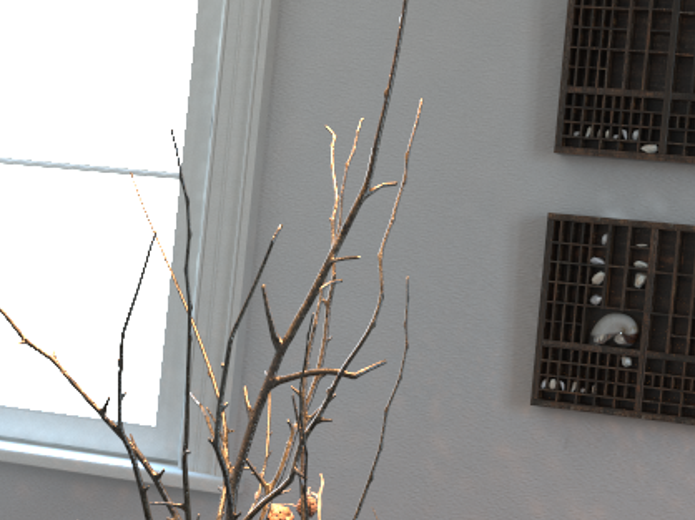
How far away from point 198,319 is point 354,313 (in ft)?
1.25

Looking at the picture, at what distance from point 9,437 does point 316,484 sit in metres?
0.85

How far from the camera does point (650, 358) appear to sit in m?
3.02

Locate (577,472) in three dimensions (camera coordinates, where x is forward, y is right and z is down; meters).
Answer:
(3.13, 0.49, 0.46)

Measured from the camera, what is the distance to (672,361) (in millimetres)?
3054

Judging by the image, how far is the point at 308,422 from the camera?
1087 millimetres

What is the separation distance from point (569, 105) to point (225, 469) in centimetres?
235

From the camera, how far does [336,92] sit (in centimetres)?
340

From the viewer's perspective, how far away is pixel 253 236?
11.3 feet

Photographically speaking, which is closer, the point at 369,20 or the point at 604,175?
the point at 604,175

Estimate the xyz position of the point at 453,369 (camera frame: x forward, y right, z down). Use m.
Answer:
(3.25, 0.23, 0.24)

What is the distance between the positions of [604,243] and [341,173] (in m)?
0.65

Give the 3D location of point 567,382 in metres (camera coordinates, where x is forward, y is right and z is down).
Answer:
(3.09, 0.47, 0.26)

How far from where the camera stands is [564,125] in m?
3.14

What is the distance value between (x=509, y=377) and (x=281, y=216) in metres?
0.65

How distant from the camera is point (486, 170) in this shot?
3251mm

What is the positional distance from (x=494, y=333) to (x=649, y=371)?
36cm

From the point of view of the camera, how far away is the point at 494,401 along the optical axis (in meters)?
3.21

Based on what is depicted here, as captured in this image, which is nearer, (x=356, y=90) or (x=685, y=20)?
(x=685, y=20)

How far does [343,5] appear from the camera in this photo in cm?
340
